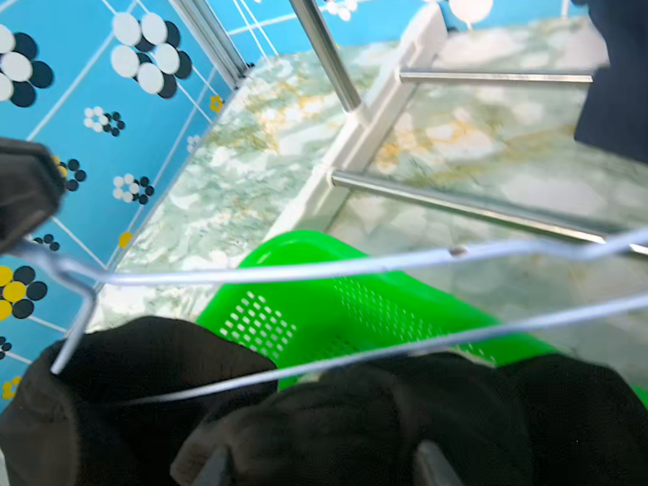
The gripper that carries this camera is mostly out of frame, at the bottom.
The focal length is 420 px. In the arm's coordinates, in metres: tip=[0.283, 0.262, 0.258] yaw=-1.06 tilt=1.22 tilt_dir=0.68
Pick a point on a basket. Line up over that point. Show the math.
Basket: pixel (303, 320)
Going straight down, the gripper lands at: (314, 469)
Offset right in the picture: about -0.112 m
Offset up in the picture: about 0.175 m
Picture right, in the arm's axes = (cos(yaw), sin(yaw)) = (cos(-1.06), sin(-1.06)) = (0.489, -0.872)
Picture up, in the arm's axes = (-sin(yaw), cos(yaw)) = (0.872, 0.489)
Move = offset right * picture right + offset up * picture up = -0.112 * (0.489, -0.872) + 0.175 * (0.872, 0.489) = (0.098, 0.183) m
New position = tip + move = (0.283, 0.262) + (0.098, 0.183) = (0.381, 0.445) m
Length of the move = sqrt(0.098^2 + 0.183^2) = 0.208 m
Lined up before the move (within 0.02 m)? 0.208 >= 0.02, so no
